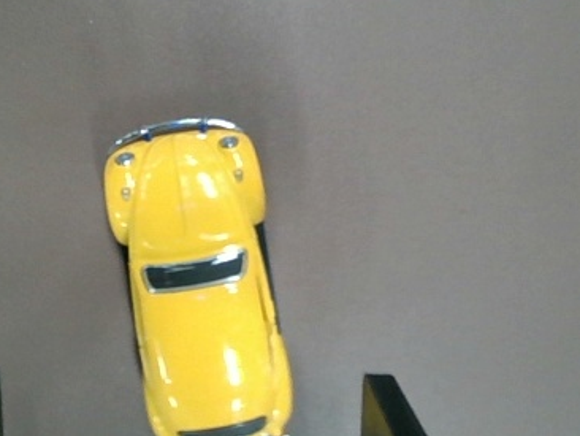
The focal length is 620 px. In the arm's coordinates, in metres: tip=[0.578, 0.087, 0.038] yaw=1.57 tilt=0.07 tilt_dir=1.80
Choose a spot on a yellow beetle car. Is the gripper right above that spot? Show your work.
Yellow beetle car: pixel (195, 300)
Going straight down, the gripper lands at: (186, 369)
Error right in the picture: about 0.003 m
Error up in the picture: about 0.020 m
Picture right, in the arm's axes = (cos(yaw), sin(yaw)) = (cos(1.57), sin(1.57)) = (0.001, 1.000)
Picture up, in the arm's axes = (-sin(yaw), cos(yaw)) = (-1.000, 0.001)
Move = error right * picture right + error up * picture up = 0.003 * (0.001, 1.000) + 0.020 * (-1.000, 0.001) = (-0.020, 0.003) m
Goal = tip + move = (0.578, 0.087) + (-0.020, 0.003) = (0.558, 0.090) m
Length of the move = sqrt((-0.020)^2 + 0.003^2) = 0.02022 m
Lined up (within 0.02 m)? 0.02022 >= 0.02, so no
